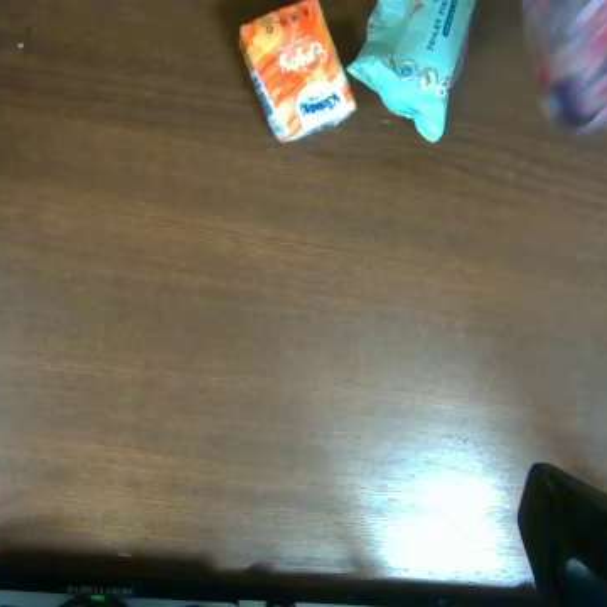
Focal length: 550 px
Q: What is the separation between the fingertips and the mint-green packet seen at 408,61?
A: 32.0cm
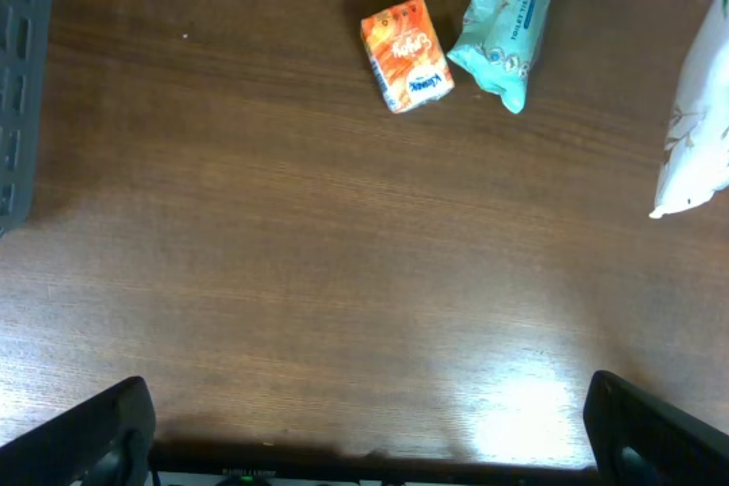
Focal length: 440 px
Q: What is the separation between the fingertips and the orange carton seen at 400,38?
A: 31.4cm
